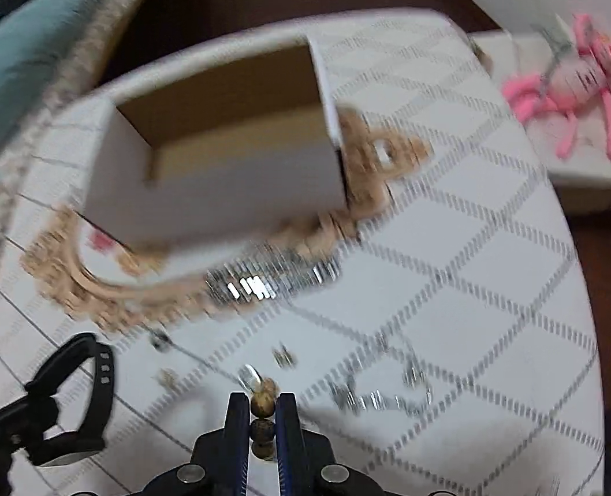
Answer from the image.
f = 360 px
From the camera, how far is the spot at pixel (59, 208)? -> about 32.3cm
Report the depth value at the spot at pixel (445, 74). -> about 29.4cm
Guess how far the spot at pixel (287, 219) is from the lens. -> about 25.3cm
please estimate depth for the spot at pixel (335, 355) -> about 20.7cm
